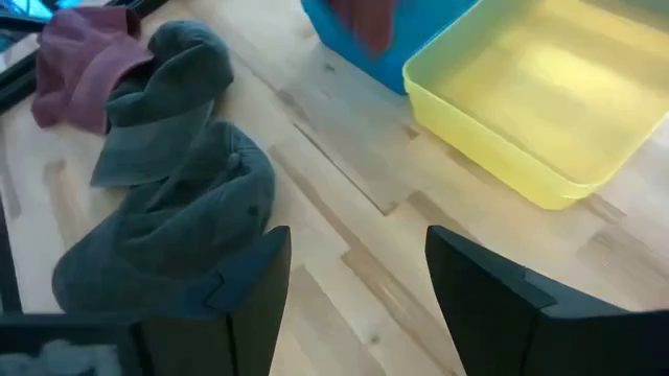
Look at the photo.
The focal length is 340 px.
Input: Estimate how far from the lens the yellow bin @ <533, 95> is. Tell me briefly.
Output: 34.8 cm.
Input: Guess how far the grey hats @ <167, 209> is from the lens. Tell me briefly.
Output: Close to 33.9 cm.
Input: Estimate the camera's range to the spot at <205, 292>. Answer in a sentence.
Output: I'd say 6.3 cm.
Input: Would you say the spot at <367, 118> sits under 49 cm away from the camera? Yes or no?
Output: Yes.
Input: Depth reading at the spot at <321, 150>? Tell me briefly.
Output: Roughly 38.3 cm.
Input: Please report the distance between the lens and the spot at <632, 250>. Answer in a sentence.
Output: I'd say 26.8 cm.
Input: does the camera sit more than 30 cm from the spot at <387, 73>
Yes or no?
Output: Yes.
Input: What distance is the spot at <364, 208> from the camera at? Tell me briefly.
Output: 34.0 cm, roughly.
